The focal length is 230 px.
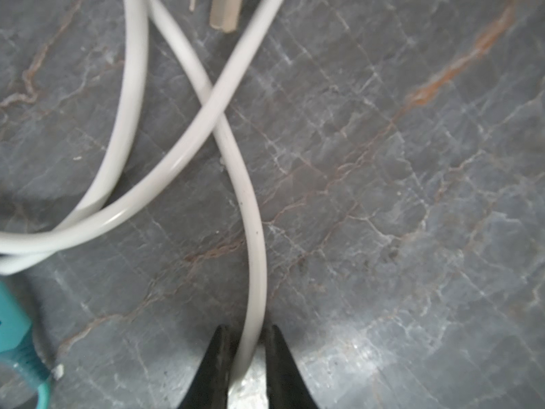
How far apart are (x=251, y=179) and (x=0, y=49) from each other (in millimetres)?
109

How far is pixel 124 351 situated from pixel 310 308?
0.261 feet

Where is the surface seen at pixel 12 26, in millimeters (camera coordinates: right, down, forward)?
(-101, -65, 79)

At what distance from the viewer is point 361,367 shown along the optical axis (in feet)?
0.34

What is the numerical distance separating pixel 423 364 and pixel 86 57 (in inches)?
7.25

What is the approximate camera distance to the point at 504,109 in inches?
4.21

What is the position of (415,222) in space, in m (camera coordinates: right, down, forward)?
(0.059, 0.007, 0.104)

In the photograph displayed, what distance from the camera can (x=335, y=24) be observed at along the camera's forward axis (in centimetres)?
9.6

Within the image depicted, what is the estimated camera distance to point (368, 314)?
0.10 metres

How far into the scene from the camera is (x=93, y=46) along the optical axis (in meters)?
0.08

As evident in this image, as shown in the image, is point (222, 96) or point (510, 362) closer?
point (222, 96)

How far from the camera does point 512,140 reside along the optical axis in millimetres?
108

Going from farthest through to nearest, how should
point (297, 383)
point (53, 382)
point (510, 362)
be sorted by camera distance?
point (510, 362), point (53, 382), point (297, 383)

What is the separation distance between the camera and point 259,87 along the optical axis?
3.64 inches

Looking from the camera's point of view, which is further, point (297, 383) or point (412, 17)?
point (412, 17)

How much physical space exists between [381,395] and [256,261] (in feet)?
0.26

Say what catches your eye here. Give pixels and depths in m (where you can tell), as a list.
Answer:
- white cord [254, 230]
- stone floor [432, 177]: 0.104 m

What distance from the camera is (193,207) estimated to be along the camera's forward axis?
91 mm
